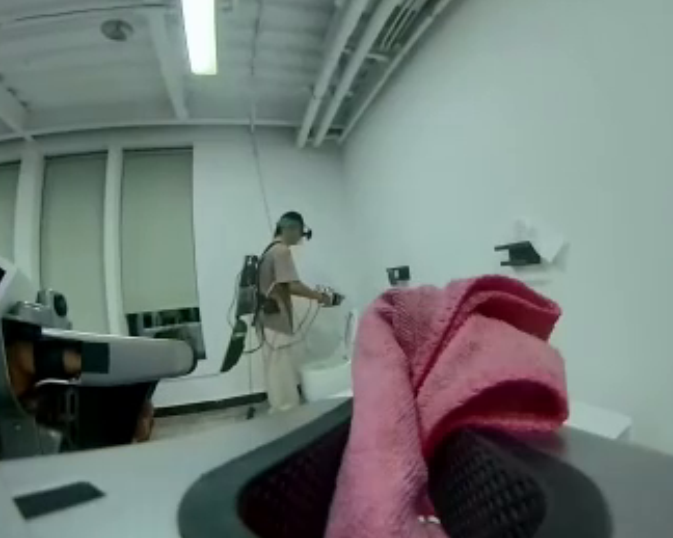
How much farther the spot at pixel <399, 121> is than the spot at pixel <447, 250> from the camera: 0.35 meters.
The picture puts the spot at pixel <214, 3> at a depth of 1.36 meters.
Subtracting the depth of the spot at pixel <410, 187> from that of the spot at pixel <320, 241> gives 1.14 meters.
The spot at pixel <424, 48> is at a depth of 1.61 meters.
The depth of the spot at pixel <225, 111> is 2.80 meters.
